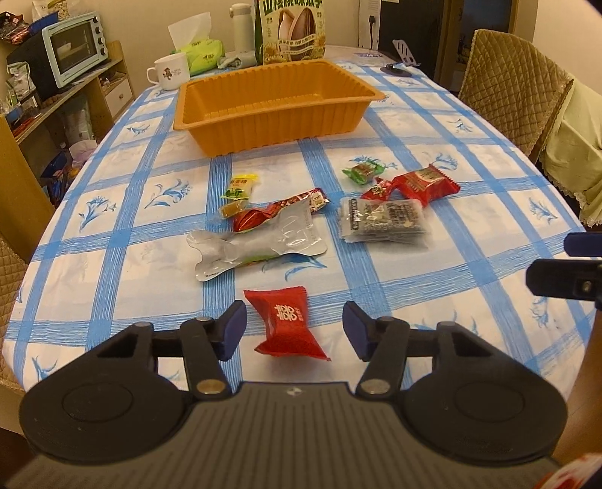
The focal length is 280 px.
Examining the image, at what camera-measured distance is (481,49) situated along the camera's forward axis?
26.76 inches

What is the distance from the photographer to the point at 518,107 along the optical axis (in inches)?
24.73

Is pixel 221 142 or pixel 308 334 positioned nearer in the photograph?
pixel 308 334

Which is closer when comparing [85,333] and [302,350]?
[302,350]

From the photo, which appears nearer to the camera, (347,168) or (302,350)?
(302,350)

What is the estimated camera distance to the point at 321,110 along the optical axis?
13.04 inches

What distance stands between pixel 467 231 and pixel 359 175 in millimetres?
134

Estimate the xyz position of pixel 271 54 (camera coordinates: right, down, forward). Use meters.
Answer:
(-0.055, -0.455, 0.590)

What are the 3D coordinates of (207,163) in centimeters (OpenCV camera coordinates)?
(-11.2, -9.6, 34.3)

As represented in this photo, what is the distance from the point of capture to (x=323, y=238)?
0.26 m

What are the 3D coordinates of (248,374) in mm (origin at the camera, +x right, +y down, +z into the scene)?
(-31, 96, 178)

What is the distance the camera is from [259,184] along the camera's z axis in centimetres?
31.1

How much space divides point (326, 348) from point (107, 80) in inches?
59.93

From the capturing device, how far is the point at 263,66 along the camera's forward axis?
1.428ft

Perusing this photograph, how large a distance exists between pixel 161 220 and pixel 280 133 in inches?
7.32

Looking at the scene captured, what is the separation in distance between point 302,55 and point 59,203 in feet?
3.01

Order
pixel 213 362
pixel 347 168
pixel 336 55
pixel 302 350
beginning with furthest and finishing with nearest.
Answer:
pixel 336 55 > pixel 347 168 > pixel 302 350 > pixel 213 362

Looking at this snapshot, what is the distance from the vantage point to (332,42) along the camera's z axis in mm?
1162

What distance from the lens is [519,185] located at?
310mm

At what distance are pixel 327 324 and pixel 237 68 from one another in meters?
0.69

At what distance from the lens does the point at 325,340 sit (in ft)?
0.64

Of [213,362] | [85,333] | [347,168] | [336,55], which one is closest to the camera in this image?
[213,362]

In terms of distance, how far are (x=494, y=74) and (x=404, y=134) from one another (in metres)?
0.75
